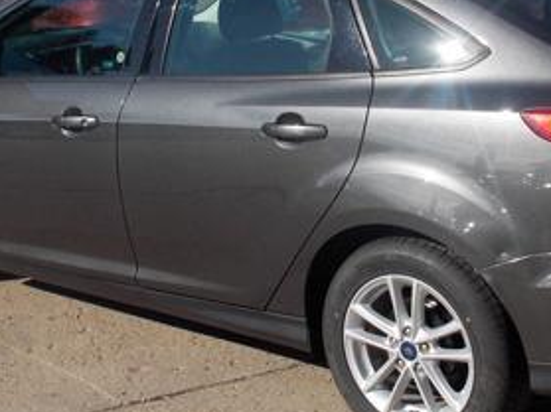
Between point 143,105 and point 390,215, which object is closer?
point 390,215

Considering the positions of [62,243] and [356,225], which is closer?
[356,225]

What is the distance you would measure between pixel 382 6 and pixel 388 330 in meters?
1.01

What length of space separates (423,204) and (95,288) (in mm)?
1644

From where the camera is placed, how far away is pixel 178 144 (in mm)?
3783

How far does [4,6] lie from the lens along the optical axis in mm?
4580

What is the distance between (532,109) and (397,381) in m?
0.97

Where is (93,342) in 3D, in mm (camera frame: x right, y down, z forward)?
(-716, 536, 4415)

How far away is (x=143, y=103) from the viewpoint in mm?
3916

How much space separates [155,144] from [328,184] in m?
0.77

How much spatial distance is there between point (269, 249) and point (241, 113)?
18.1 inches

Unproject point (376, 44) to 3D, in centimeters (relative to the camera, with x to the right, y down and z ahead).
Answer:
(31, -50, 337)

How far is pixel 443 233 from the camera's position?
10.2 ft

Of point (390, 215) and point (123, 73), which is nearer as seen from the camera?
point (390, 215)

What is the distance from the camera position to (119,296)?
167 inches

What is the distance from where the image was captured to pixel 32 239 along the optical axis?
14.6 feet

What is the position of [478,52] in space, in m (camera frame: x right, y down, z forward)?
(0.59, -0.45, 3.14)

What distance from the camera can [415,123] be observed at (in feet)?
10.4

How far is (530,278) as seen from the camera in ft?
9.80

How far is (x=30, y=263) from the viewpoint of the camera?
449 centimetres

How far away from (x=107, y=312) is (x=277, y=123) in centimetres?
159
